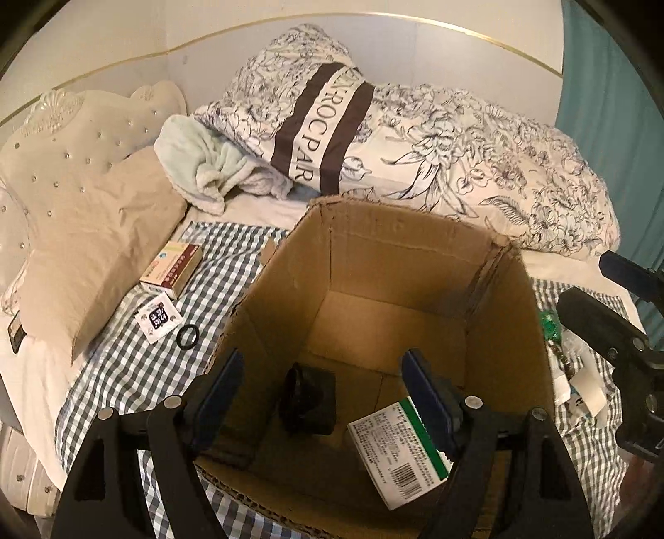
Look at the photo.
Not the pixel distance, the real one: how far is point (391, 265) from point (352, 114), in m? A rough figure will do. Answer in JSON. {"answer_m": 0.29}
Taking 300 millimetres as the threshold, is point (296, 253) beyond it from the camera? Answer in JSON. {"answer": false}
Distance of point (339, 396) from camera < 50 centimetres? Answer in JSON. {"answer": true}
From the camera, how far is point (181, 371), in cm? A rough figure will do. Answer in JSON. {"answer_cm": 28}
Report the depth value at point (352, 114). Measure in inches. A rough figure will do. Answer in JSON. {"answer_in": 15}
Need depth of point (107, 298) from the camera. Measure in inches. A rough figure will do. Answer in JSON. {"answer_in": 11}
